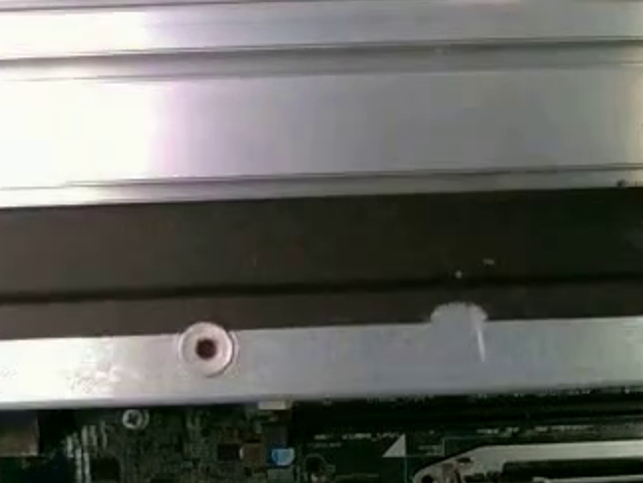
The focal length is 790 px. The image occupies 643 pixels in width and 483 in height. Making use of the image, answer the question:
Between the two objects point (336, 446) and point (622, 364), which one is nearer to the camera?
point (622, 364)

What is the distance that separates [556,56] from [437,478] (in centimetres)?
13.0

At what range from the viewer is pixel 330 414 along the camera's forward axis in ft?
0.725

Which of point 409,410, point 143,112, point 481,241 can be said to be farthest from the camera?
point 143,112

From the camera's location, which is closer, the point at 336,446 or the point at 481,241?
the point at 481,241

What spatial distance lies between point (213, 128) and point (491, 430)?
121 mm

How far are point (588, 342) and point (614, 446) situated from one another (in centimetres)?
16.6

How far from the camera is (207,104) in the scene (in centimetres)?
24.0

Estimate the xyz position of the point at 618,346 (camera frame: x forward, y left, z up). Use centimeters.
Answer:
(7.1, -2.7, -1.0)

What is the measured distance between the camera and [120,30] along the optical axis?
0.784 feet

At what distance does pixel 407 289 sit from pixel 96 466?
17.9 cm

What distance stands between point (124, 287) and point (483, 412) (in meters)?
0.166

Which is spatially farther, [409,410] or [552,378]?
[409,410]

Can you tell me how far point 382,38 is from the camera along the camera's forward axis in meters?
0.237

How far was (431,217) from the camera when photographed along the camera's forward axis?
0.070m

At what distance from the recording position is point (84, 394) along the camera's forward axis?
7.3cm

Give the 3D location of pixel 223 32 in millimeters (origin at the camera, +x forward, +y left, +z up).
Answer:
(237, 29, 62)

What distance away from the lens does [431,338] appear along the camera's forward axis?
7.1cm

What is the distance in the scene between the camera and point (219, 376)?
72 millimetres

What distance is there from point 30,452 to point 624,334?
17.0 cm

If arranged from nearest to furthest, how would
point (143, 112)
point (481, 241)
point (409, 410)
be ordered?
point (481, 241)
point (409, 410)
point (143, 112)

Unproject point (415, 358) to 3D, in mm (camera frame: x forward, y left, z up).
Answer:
(72, -9, -11)

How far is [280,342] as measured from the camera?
0.072m
